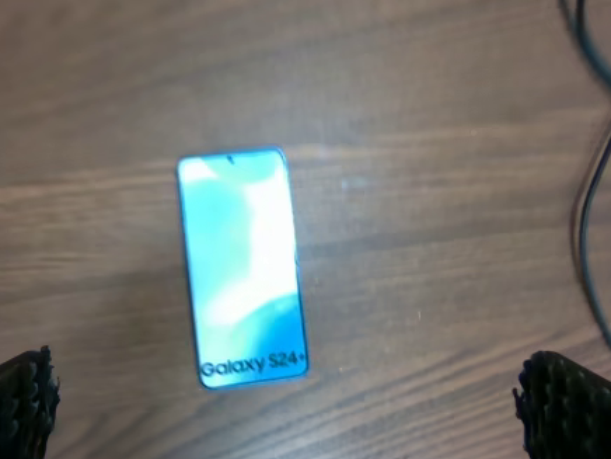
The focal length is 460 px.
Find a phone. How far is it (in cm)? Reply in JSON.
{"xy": [243, 264], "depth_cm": 31.2}
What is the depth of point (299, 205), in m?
0.325
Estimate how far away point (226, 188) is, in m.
0.315
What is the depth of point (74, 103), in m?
0.315
